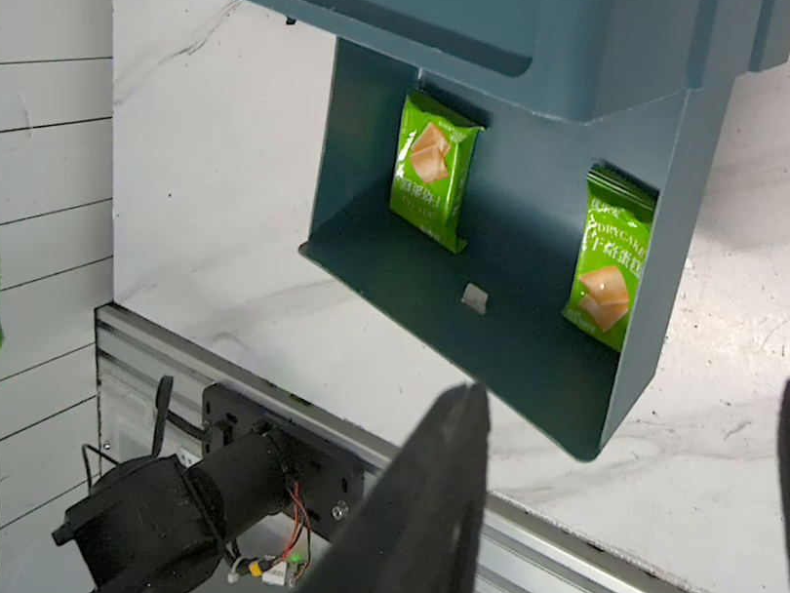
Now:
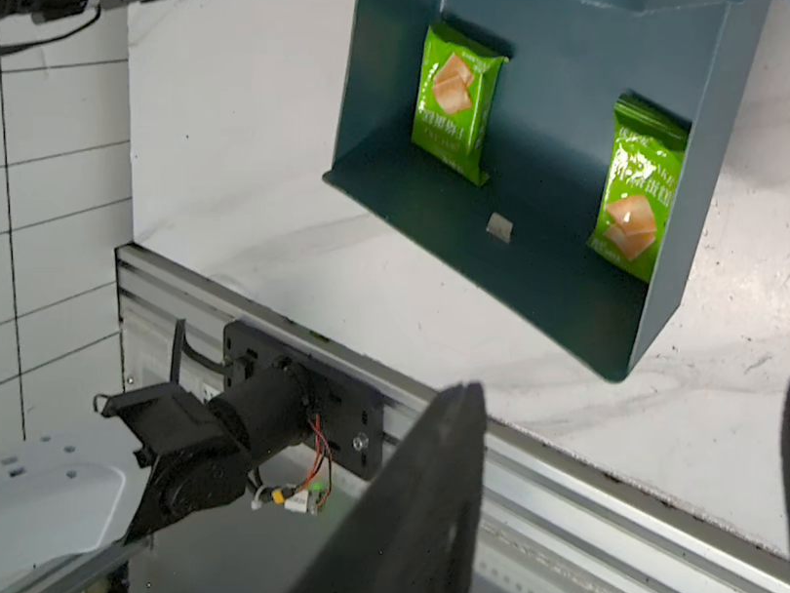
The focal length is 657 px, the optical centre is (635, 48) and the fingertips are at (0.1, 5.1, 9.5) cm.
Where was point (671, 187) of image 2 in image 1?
[641, 258]
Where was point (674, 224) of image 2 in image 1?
[645, 294]
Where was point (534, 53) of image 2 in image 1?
[510, 122]
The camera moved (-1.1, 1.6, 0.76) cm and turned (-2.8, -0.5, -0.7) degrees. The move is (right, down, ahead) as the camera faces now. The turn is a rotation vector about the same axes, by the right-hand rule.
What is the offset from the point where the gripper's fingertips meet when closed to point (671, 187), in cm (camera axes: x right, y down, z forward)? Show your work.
Match in image 1: (641, 258)
Lens distortion: small, but non-square pixels can throw off triangulation
Estimated depth ≈ 29.5 cm
Right of the camera ≈ 1.6 cm
Down from the camera ≈ 5.8 cm
From the fingertips = (right, down, depth) - fingertips = (1.6, 5.8, 29.5) - (0.1, 5.1, 9.5) = (1.5, 0.7, 20.0) cm
If I closed now, would that point be between the fingertips? no
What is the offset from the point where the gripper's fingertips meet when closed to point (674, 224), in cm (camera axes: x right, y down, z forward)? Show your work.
Match in image 1: (645, 294)
Lens distortion: small, but non-square pixels can throw off triangulation
Estimated depth ≈ 24.5 cm
Right of the camera ≈ 1.5 cm
Down from the camera ≈ 6.2 cm
From the fingertips = (right, down, depth) - fingertips = (1.5, 6.2, 24.5) - (0.1, 5.1, 9.5) = (1.4, 1.1, 15.0) cm
If I closed now, would that point be between the fingertips? no
